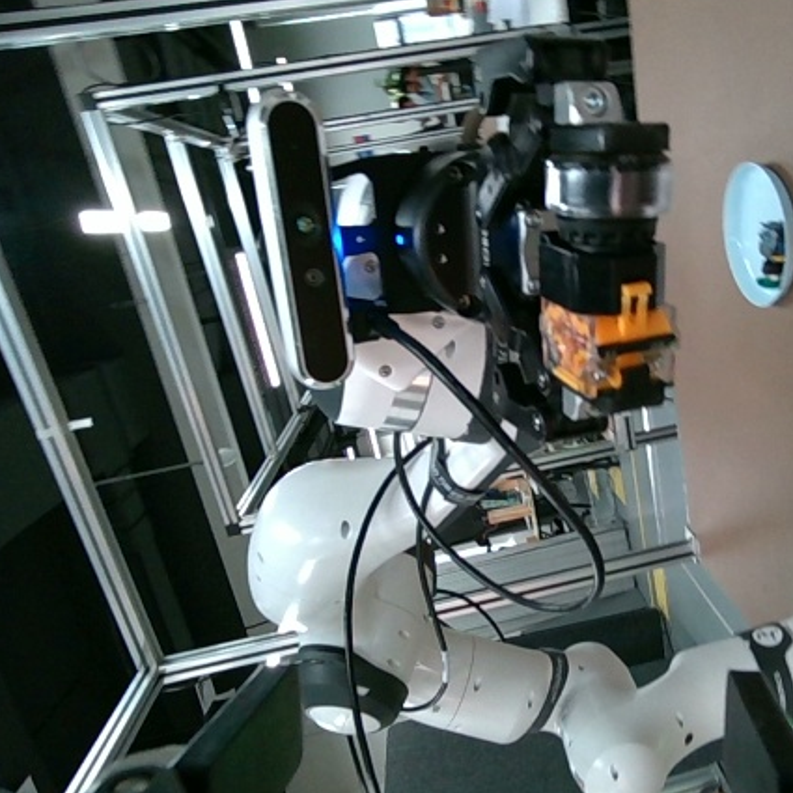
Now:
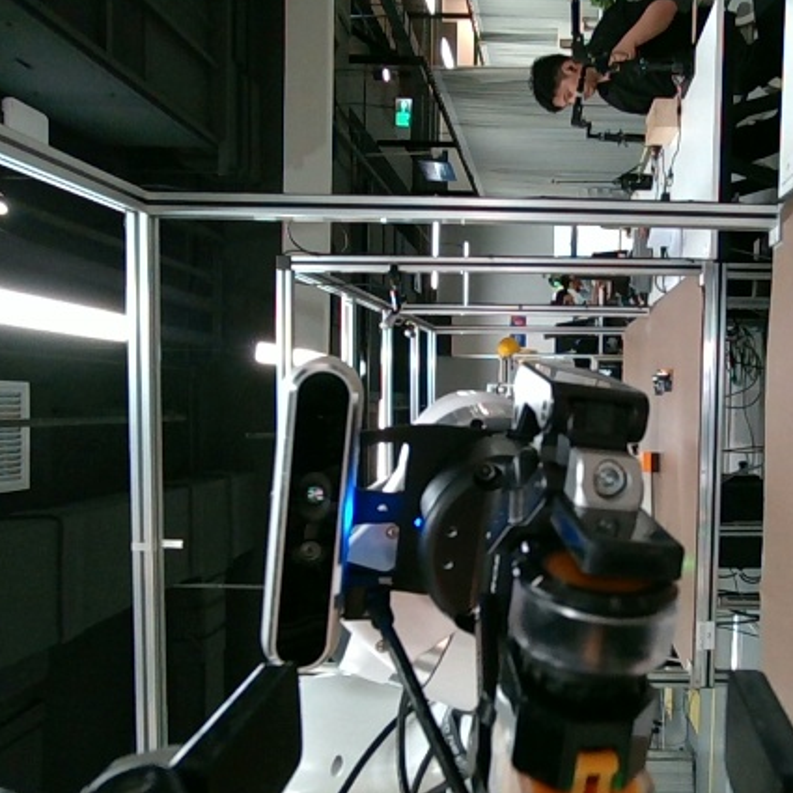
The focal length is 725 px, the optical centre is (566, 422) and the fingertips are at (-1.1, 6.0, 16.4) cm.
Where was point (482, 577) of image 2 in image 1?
[479, 257]
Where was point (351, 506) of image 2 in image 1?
[339, 233]
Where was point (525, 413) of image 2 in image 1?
[495, 89]
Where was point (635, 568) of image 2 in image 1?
[637, 141]
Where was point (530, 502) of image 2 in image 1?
[521, 153]
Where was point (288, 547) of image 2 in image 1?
[294, 276]
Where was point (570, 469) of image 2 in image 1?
[557, 103]
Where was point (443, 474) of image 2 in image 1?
[407, 198]
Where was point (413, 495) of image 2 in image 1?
[386, 221]
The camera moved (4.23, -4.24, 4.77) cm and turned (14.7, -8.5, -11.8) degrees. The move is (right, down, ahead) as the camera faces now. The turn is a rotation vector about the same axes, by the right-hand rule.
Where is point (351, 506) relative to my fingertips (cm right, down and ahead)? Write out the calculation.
In image 1: (339, 233)
Lens distortion: small
With the camera's turn undone = (339, 233) rotated by (-14.7, 8.5, 11.8) degrees = (480, 396)
Parallax in x = 480 - 351 = 129 px
Pixels from centre = 480 - 566 = -86 px
Depth = (focal length × move right - pixels from centre × move ahead) / parallax = (725 × 4.23 - (-86) × 4.77) / 129 = (3066.75 - (-410.22)) / 129 = 3476.97 / 129 = 27.0 cm
Right of the camera = (x - centre x) × depth / focal length = (351 - 566) × 27.0 / 725 = -8.0 cm
Down from the camera = (y - centre y) × depth / focal length = (506 - 422) × 27.0 / 725 = 3.1 cm
Offset = (right, down, depth) - fingertips = (-8.0, 3.1, 27.0) - (-1.1, 6.0, 16.4) = (-6.9, -2.9, 10.6) cm
Would the fingertips close on that exact spot? no
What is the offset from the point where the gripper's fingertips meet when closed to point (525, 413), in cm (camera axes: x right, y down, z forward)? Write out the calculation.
In image 1: (495, 89)
Lens distortion: small
With the camera's turn undone = (495, 89) rotated by (-14.7, 8.5, 11.8) degrees = (650, 297)
Parallax in x = 650 - 525 = 125 px
Pixels from centre = 650 - 566 = 84 px
Depth = (focal length × move right - pixels from centre × move ahead) / parallax = (725 × 4.23 - 84 × 4.77) / 125 = (3066.75 - 400.68) / 125 = 2666.07 / 125 = 21.3 cm
Right of the camera = (x - centre x) × depth / focal length = (525 - 566) × 21.3 / 725 = -1.2 cm
Down from the camera = (y - centre y) × depth / focal length = (413 - 422) × 21.3 / 725 = -0.3 cm
Offset = (right, down, depth) - fingertips = (-1.2, -0.3, 21.3) - (-1.1, 6.0, 16.4) = (-0.1, -6.3, 4.9) cm
Would the fingertips close on that exact spot? no
